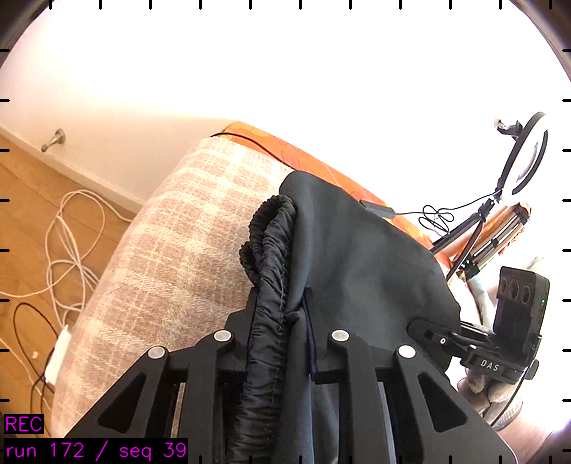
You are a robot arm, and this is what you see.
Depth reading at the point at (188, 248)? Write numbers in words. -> Six inches.
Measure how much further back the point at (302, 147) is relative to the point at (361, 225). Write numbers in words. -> Eight inches.
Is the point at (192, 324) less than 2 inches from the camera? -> Nope.
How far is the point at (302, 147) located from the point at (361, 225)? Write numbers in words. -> Ten inches.
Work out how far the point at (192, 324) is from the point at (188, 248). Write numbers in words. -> Two inches.
